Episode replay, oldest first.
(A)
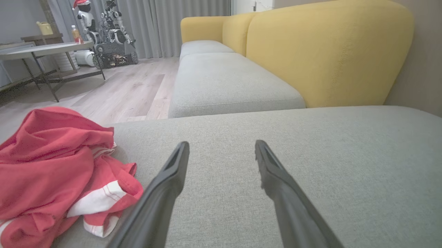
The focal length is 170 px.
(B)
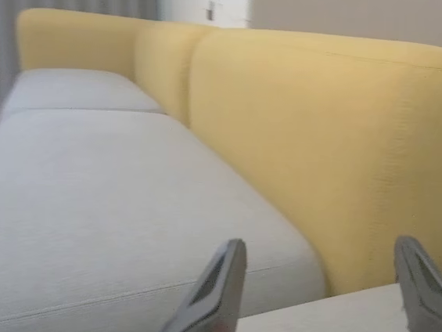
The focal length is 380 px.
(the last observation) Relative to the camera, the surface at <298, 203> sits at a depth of 0.76 m.
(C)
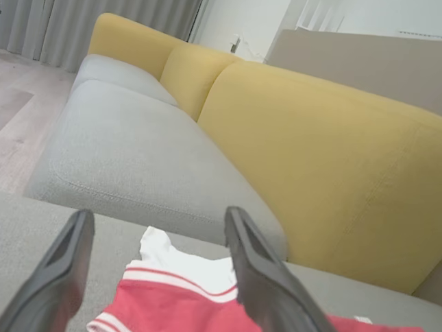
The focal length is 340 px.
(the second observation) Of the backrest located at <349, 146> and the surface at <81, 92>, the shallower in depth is the backrest located at <349, 146>.
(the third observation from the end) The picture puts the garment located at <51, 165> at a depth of 0.19 m.
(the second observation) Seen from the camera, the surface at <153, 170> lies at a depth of 0.86 m.
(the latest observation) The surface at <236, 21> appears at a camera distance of 2.47 m.
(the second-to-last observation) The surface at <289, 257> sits 0.61 m from the camera.
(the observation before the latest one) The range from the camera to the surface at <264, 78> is 0.91 m.
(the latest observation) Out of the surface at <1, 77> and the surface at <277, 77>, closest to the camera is the surface at <277, 77>.
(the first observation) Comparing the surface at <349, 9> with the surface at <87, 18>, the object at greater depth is the surface at <87, 18>.
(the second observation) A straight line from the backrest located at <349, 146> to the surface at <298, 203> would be 0.20 m long.
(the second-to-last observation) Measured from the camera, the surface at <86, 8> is 3.36 m away.
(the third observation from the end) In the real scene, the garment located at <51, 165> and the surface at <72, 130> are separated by 0.05 m, point to point.
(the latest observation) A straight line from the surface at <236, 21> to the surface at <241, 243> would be 2.60 m long.
